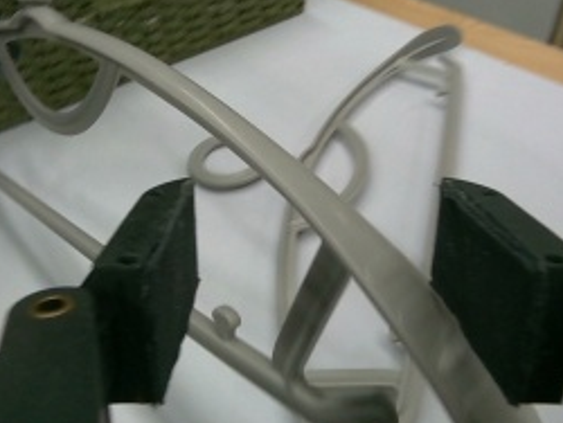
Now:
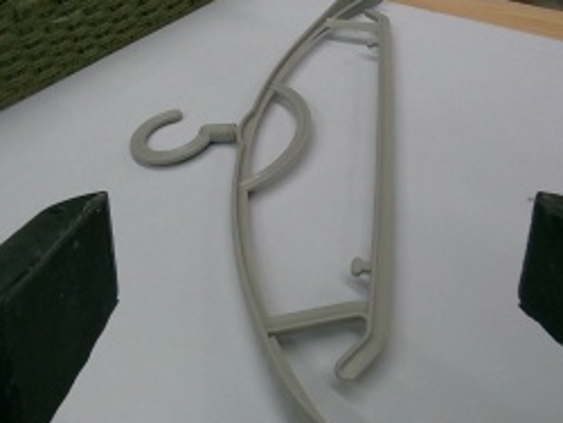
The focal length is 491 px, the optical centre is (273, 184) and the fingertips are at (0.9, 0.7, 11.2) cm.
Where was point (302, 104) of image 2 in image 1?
[362, 145]
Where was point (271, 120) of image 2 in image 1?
[329, 158]
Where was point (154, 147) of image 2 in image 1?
[210, 168]
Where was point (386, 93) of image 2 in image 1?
[449, 148]
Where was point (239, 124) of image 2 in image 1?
[298, 158]
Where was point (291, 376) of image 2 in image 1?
out of view
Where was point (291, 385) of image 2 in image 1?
out of view
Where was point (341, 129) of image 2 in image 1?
[397, 177]
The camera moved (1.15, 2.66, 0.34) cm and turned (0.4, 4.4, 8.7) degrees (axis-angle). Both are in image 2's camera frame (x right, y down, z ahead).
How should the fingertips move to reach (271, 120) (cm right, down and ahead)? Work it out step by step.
In image 1: (329, 158)
Lens distortion: small
With the camera's turn undone = (329, 158) rotated by (-0.4, -4.4, -8.7) degrees = (287, 156)
Shift in y = 156 - 120 = 36 px
Pixels from centre = 156 - 184 = -28 px
Depth = (focal length × move down - pixels from centre × move ahead) / shift = (491 × 2.66 - (-28) × 0.34) / 36 = (1306.06 - (-9.52)) / 36 = 1315.58 / 36 = 36.5 cm
Right of the camera = (x - centre x) × depth / focal length = (271 - 273) × 36.5 / 491 = -0.1 cm
Down from the camera = (y - centre y) × depth / focal length = (120 - 184) × 36.5 / 491 = -4.8 cm
From the fingertips = (right, down, depth) - fingertips = (-0.1, -4.8, 36.5) - (0.9, 0.7, 11.2) = (-1.0, -5.5, 25.3) cm
Between the fingers? no
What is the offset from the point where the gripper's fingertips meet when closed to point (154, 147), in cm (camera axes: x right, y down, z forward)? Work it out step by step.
In image 1: (210, 168)
Lens distortion: small
With the camera's turn undone = (210, 168) rotated by (-0.4, -4.4, -8.7) degrees = (170, 184)
Shift in y = 184 - 147 = 37 px
Pixels from centre = 184 - 184 = 0 px
Depth = (focal length × move down - pixels from centre × move ahead) / shift = (491 × 2.66 - 0 × 0.34) / 37 = (1306.06 - 0) / 37 = 1306.06 / 37 = 35.3 cm
Right of the camera = (x - centre x) × depth / focal length = (154 - 273) × 35.3 / 491 = -8.6 cm
Down from the camera = (y - centre y) × depth / focal length = (147 - 184) × 35.3 / 491 = -2.7 cm
From the fingertips = (right, down, depth) - fingertips = (-8.6, -2.7, 35.3) - (0.9, 0.7, 11.2) = (-9.5, -3.4, 24.1) cm
Between the fingers? no
